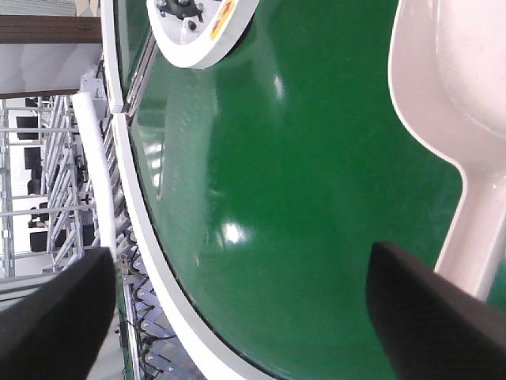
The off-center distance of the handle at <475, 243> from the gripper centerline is 14.0 cm to the right.
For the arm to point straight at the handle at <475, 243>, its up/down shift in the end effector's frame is 5.3 cm down.
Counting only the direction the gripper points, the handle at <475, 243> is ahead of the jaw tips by 9.8 cm.
